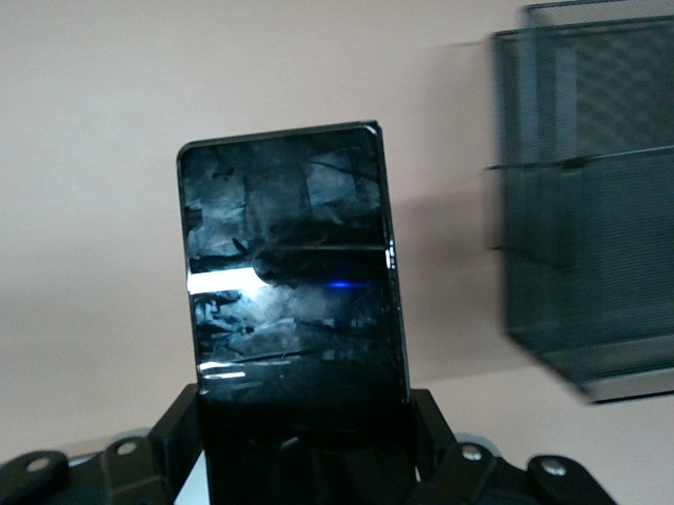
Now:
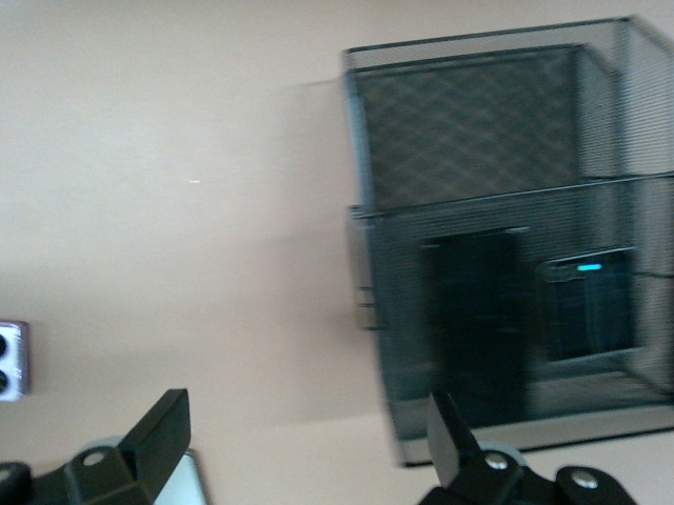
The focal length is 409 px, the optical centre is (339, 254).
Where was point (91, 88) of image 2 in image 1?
[240, 38]
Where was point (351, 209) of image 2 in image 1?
[488, 170]
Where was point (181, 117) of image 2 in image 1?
[330, 71]
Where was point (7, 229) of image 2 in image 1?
[144, 182]
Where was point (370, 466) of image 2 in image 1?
[485, 421]
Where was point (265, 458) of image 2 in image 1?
hidden
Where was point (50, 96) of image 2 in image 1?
[198, 44]
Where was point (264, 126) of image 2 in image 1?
[411, 84]
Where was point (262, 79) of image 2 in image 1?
[411, 37]
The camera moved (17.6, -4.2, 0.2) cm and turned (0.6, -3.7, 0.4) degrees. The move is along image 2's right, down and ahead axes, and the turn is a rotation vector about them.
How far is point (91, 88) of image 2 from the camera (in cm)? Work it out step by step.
Match in image 1: (240, 38)
Lens distortion: small
With the camera's turn undone = (240, 38) rotated by (-0.6, 3.7, -0.4) degrees = (267, 47)
Disparity in x = 267 − 91 = 176 px
Pixels from centre = 267 − 339 = -72 px
Depth = (focal length × move right − pixels from centre × move ahead) ÷ disparity = (409 × 17.6 − (-72) × 0.2) ÷ 176 = (7198.4 − (-14.4)) ÷ 176 = 7212.8 ÷ 176 = 41.0 cm
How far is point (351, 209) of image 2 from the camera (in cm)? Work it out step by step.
Match in image 1: (488, 170)
Lens distortion: small
With the camera's turn undone = (488, 170) rotated by (-0.6, 3.7, -0.4) degrees = (518, 171)
Disparity in x = 518 − 351 = 167 px
Pixels from centre = 518 − 339 = 179 px
Depth = (focal length × move right − pixels from centre × move ahead) ÷ disparity = (409 × 17.6 − 179 × 0.2) ÷ 167 = (7198.4 − 35.8) ÷ 167 = 7162.6 ÷ 167 = 42.9 cm
